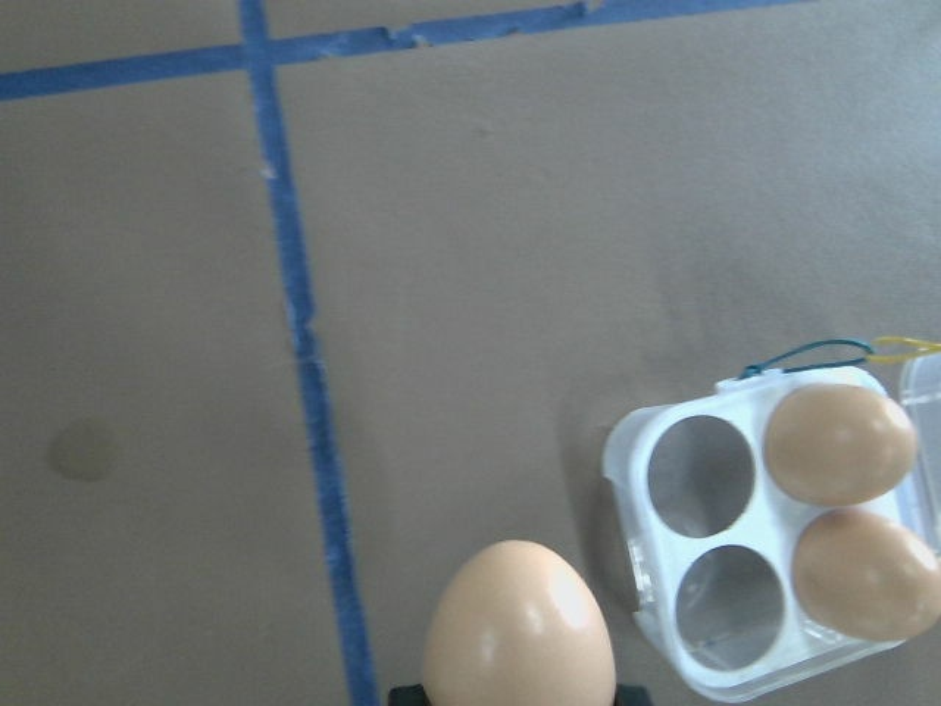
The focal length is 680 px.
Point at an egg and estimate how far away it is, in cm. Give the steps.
Position in the image: (518, 633)
Edges: (431, 623), (605, 623)
Span in the image = 605 − 431 = 174 px
Real span ≈ 3.9 cm
Depth = focal length × real span / span in the image = 680 × 3.9 / 174 = 15.2 cm
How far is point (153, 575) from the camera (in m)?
0.237
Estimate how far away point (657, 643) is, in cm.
25.6
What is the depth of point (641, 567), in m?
0.246
